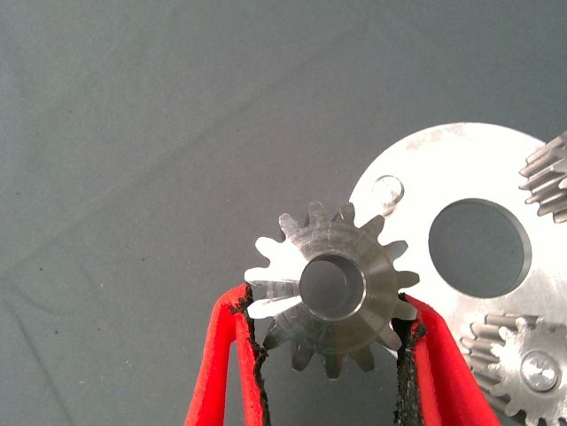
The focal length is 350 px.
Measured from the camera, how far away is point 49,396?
0.559 feet

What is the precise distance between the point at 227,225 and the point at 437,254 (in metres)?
0.11

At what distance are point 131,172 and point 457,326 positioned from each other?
0.621 feet

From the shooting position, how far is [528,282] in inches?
6.45

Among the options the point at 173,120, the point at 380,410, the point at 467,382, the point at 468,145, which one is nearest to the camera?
the point at 467,382

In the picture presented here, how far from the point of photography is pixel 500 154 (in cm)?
17.8

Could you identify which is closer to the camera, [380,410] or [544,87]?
[380,410]

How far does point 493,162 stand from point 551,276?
0.06 metres

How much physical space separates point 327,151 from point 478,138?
8.0cm

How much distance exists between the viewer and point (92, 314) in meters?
0.18

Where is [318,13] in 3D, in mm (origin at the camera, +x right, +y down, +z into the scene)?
(18, -128, 215)

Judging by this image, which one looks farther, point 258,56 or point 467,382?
point 258,56

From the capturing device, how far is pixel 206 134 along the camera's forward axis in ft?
0.65

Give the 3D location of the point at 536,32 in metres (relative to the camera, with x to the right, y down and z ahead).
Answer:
(0.147, -0.110, 0.204)

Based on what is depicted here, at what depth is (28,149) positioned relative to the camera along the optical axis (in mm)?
205

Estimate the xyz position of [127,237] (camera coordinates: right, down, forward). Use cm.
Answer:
(-8.9, 1.1, 18.8)

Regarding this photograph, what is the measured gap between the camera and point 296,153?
19.3 cm

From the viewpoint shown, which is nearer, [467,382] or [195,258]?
[467,382]

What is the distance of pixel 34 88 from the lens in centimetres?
21.6

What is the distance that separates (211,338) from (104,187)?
0.508ft

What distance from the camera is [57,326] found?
0.586 ft

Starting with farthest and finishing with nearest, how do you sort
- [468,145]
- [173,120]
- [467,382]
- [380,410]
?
1. [173,120]
2. [468,145]
3. [380,410]
4. [467,382]

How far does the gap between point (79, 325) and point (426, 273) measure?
179 mm
